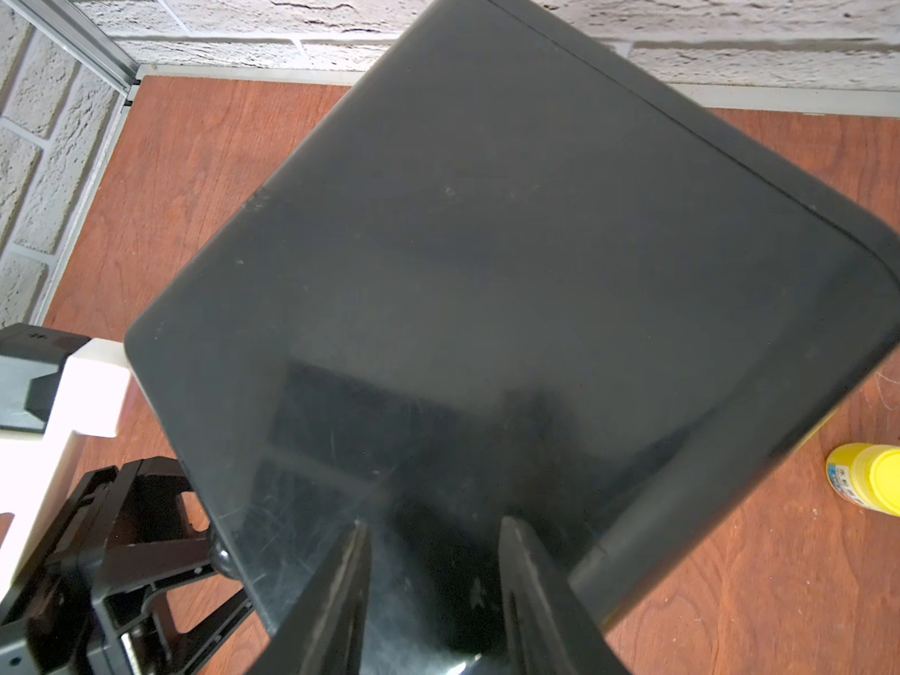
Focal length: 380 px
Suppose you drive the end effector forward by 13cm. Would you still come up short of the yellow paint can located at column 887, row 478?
No

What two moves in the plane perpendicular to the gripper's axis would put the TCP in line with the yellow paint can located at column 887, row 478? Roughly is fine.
0.23m right / 0.06m down

